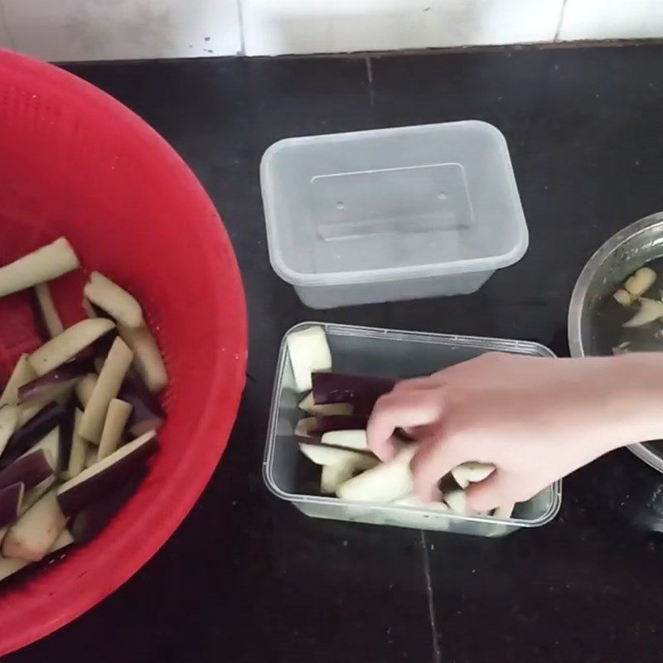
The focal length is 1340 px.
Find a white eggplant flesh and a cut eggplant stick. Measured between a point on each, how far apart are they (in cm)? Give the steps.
White eggplant flesh: pixel (308, 355), depth ≈ 84.5 cm
Cut eggplant stick: pixel (105, 390), depth ≈ 80.7 cm
Difference in the image plane ≈ 12.3 cm
Depth difference = 84.5 − 80.7 = 3.8 cm
Straight-line distance = √(difference in the image plane² + depth difference²) = √(12.3² + 3.8²) = 12.9 cm
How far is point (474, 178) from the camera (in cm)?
93.1
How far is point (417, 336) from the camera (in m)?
0.86
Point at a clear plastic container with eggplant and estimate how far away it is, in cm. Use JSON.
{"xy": [383, 365], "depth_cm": 88.2}
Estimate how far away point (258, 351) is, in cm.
88.6
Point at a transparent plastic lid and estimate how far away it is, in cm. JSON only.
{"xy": [392, 205], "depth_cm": 93.7}
